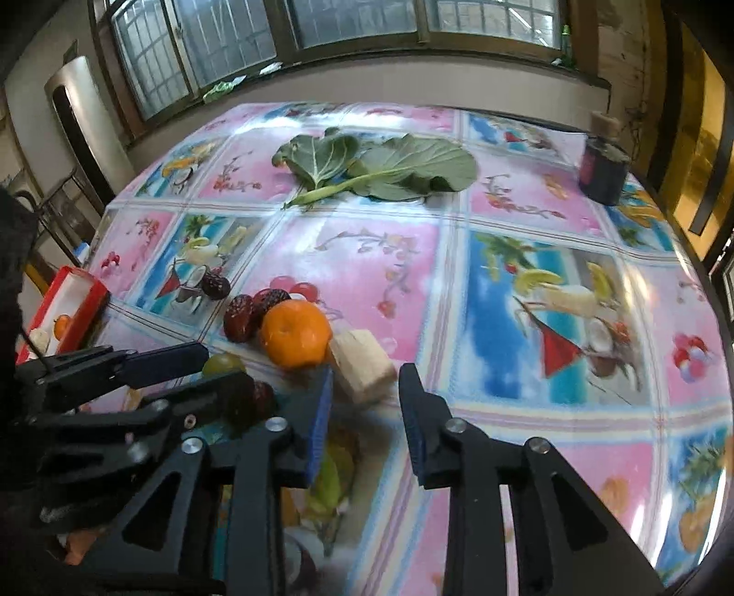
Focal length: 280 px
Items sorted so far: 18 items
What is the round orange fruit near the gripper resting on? A patterned tablecloth
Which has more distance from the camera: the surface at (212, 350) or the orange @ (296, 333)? surface at (212, 350)
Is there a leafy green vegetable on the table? Yes, there is.
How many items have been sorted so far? 18 items
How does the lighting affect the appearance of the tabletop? Light from the windows produces bright, glossy reflections on parts of the tabletop.
